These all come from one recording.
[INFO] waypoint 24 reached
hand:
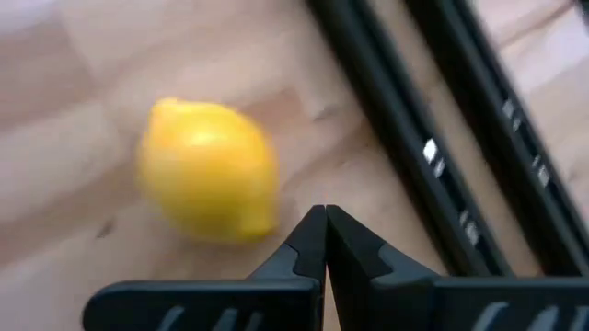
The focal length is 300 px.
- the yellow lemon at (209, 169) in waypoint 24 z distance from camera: 9.8 cm.
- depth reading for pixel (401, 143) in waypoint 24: 14.0 cm.
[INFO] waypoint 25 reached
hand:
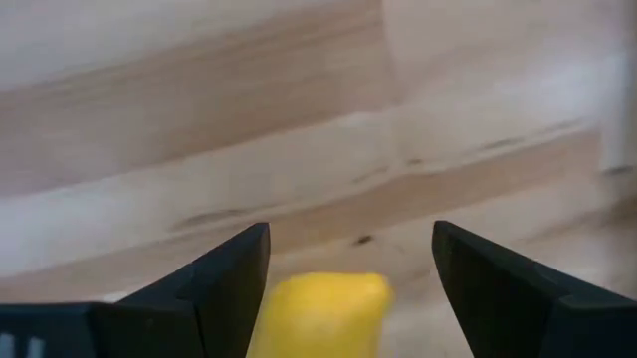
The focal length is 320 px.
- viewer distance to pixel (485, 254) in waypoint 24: 14.3 cm.
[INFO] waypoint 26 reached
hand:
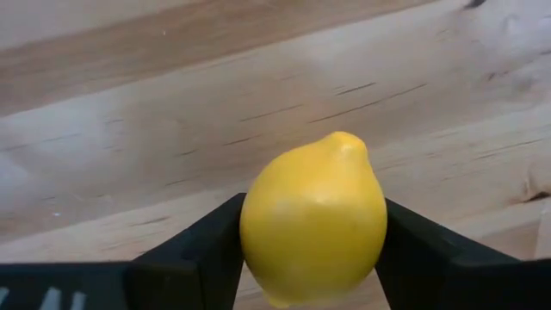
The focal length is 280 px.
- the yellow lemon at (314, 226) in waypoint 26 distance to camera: 7.6 cm.
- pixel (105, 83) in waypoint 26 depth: 7.9 cm.
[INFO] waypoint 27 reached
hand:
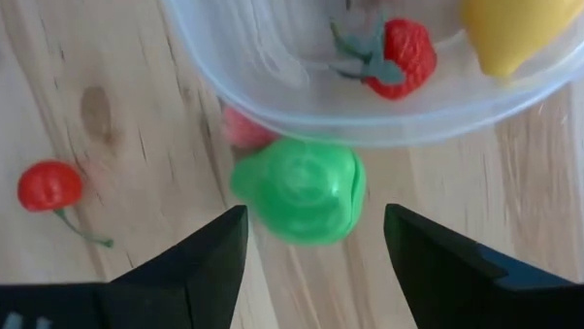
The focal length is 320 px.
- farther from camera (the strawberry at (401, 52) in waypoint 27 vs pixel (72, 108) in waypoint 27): Pixel (72, 108) in waypoint 27.
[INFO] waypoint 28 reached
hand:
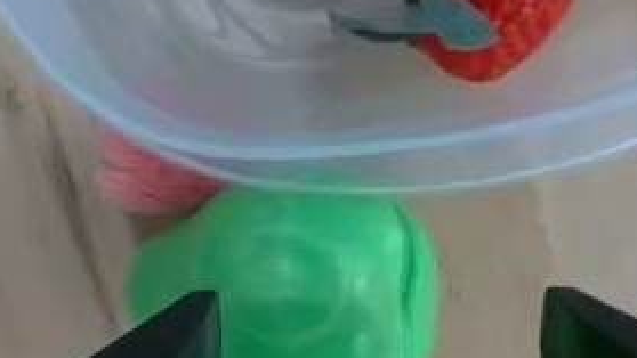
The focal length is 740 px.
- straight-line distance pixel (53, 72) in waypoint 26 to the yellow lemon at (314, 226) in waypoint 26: 8.3 cm.
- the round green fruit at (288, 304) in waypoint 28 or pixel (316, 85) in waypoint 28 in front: The round green fruit at (288, 304) in waypoint 28.
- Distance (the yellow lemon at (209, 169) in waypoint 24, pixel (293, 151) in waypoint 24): 5.1 cm.
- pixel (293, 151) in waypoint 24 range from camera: 14.0 cm.
